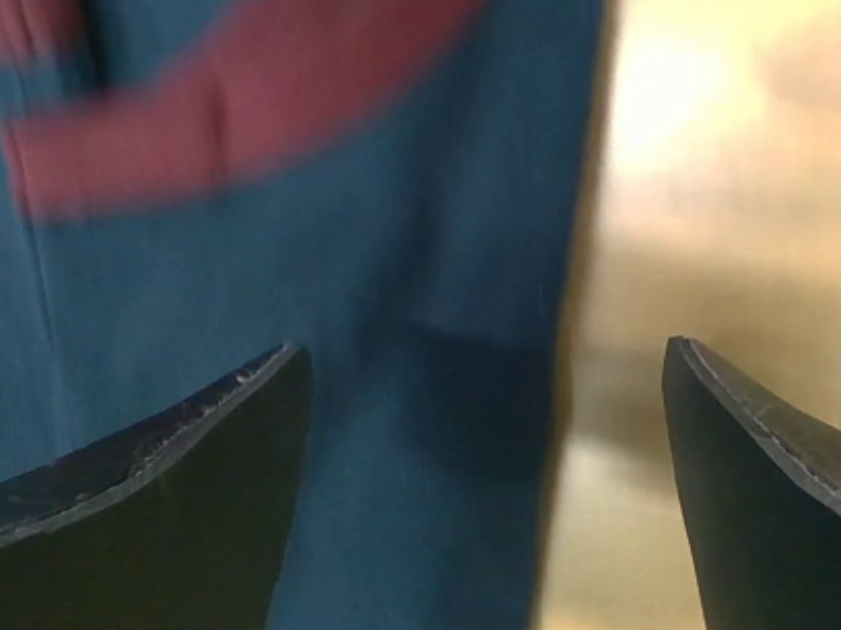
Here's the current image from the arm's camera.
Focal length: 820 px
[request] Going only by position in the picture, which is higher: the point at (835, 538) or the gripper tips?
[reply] the gripper tips
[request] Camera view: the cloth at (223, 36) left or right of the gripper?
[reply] left
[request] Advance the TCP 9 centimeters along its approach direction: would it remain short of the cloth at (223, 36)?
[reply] no
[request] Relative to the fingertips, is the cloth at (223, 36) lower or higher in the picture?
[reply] higher
